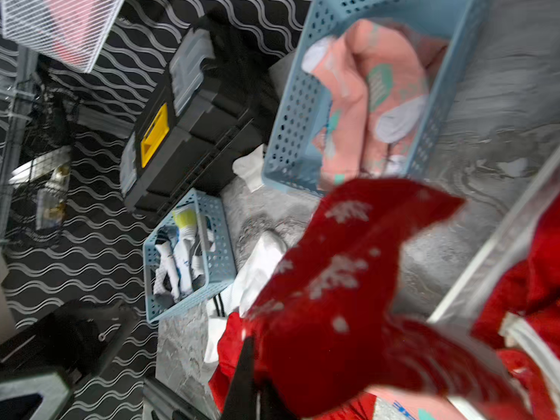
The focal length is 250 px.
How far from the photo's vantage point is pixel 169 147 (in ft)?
1.468

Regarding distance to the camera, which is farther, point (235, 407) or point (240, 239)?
point (240, 239)

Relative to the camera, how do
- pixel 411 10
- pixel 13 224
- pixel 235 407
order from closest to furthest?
pixel 235 407 < pixel 411 10 < pixel 13 224

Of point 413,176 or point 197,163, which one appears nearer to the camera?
point 413,176

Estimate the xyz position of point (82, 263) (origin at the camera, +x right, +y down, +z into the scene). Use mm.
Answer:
(-563, 143, 680)

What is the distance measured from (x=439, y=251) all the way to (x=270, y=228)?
0.275m

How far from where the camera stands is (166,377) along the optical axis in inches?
26.85

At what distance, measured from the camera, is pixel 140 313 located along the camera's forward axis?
0.782 m

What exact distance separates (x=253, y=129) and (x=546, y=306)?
15.97 inches

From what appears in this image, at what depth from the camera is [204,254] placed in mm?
488

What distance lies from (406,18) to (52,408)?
1.710ft

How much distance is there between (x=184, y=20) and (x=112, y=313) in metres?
0.500

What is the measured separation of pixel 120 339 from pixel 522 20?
50.4 cm

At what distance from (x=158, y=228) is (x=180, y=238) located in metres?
0.149

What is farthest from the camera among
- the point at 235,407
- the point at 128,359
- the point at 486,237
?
the point at 128,359

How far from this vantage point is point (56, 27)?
1.080 ft

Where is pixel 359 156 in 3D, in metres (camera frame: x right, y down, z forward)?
(0.099, -0.063, 0.327)

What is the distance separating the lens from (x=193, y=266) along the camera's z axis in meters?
0.527

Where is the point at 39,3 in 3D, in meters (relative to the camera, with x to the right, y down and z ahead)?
(-0.314, -0.251, 0.303)

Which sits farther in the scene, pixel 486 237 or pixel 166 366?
pixel 166 366

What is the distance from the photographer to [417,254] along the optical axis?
0.325m

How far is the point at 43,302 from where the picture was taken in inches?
23.84

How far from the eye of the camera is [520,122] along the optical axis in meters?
0.280
